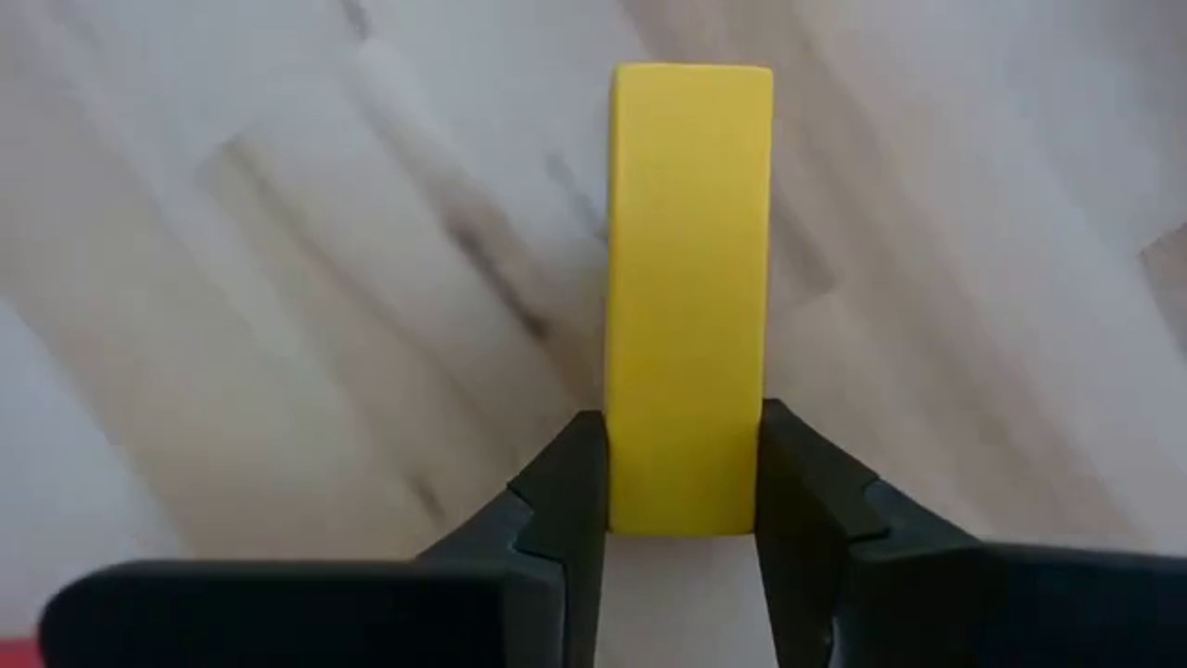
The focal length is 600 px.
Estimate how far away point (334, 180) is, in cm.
10.7
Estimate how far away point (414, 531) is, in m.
0.112
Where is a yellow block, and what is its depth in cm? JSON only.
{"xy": [690, 141], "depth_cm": 8.8}
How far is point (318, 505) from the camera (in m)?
0.113
